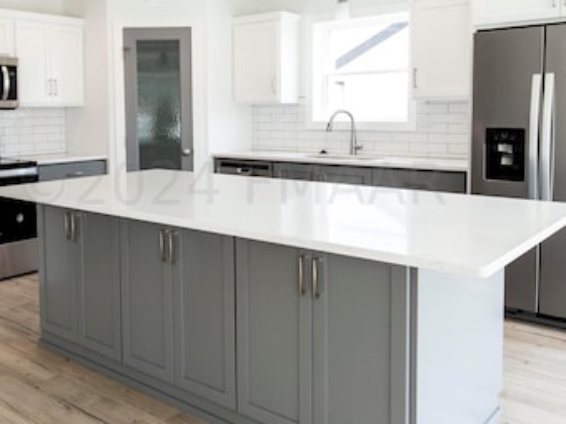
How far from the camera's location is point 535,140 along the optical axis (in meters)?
3.79

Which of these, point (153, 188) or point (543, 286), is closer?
point (153, 188)

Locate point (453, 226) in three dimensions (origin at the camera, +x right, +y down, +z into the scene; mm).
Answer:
(556, 47, 2187)

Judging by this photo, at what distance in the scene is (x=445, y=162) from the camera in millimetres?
4693

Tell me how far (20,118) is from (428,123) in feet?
11.1

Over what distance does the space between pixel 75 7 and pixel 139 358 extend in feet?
12.4

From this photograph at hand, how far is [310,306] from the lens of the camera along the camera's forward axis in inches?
88.6

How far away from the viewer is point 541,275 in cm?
392

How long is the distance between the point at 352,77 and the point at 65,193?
315 centimetres

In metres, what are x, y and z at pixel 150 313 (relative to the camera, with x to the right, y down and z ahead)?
(-0.58, 0.44, 2.82)

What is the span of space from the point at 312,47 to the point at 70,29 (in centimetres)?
208

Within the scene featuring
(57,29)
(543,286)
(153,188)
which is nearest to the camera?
(153,188)

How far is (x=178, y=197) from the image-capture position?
115 inches

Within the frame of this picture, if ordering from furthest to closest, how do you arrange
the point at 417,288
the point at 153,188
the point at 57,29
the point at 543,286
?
the point at 57,29 → the point at 543,286 → the point at 153,188 → the point at 417,288

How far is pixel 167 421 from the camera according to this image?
2.69 meters

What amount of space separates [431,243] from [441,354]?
0.48 meters

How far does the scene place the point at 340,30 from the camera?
18.2 feet

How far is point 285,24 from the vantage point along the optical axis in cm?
539

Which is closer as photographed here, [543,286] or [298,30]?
[543,286]

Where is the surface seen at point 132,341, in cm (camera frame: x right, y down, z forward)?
(-69, 59, 293)

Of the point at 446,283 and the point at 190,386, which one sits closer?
the point at 446,283

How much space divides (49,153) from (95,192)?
2.78 m

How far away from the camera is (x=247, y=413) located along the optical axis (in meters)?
2.52
